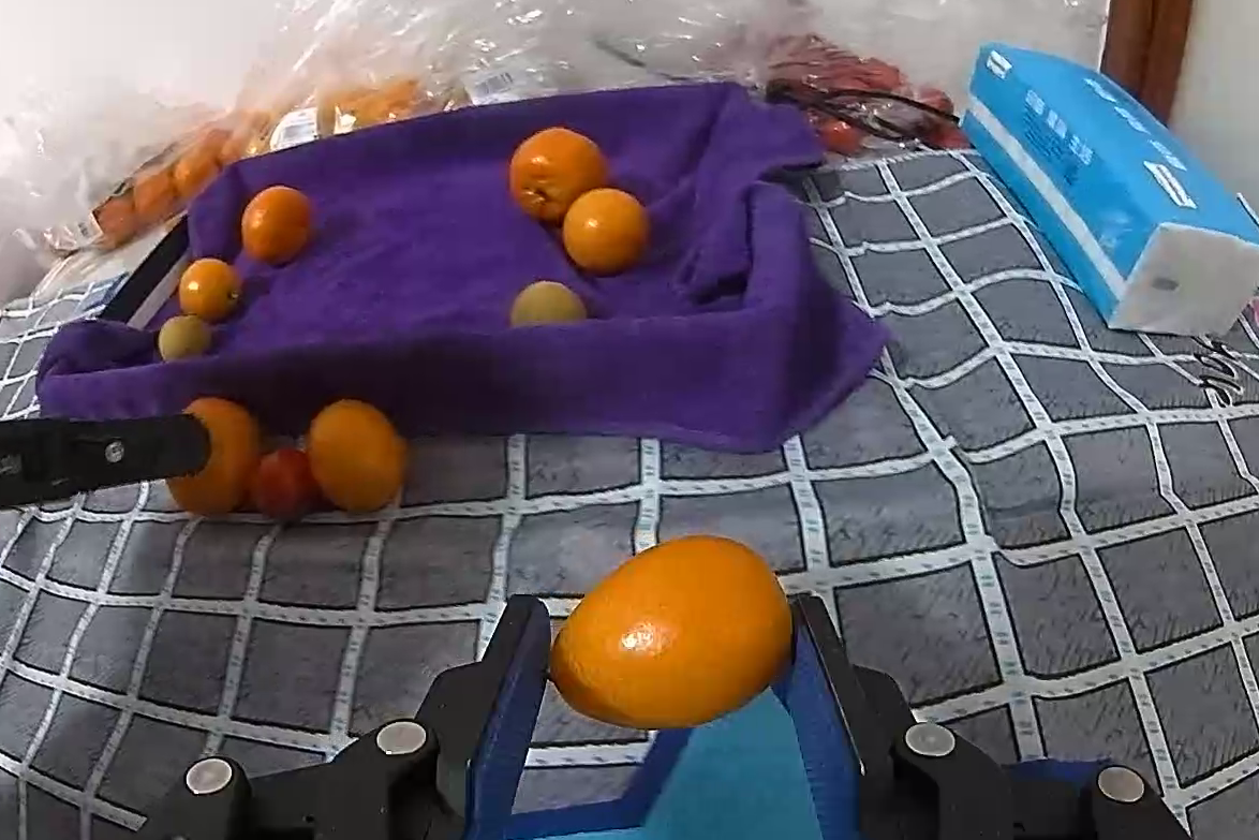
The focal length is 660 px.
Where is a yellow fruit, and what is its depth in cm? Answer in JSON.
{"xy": [680, 637], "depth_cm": 10.0}
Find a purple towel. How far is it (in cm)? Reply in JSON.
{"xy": [721, 342], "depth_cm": 18.1}
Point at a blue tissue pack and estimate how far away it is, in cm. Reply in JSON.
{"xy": [1156, 240], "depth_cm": 17.6}
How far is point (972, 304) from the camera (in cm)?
22.3
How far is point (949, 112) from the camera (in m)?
0.34
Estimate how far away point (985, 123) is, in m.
0.27
